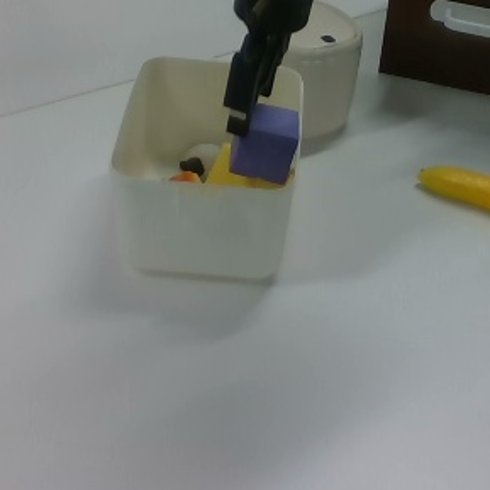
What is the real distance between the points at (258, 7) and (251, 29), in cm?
2.5
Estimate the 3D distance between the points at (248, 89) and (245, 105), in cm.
2.0
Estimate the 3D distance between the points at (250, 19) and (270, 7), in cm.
2.6
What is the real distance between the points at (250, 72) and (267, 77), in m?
0.042
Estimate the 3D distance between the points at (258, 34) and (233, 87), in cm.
5.5
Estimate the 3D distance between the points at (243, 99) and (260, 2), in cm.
9.7
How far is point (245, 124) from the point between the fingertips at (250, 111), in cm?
4.7
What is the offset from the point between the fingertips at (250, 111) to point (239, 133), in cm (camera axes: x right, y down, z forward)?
-0.7, 2.2, -4.4
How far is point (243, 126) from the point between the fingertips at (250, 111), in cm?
5.3
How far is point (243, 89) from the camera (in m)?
0.972
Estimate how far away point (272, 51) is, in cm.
99.9
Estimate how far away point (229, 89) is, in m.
0.976
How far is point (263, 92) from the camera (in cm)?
109.8
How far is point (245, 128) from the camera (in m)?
1.028
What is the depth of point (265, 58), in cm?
98.8
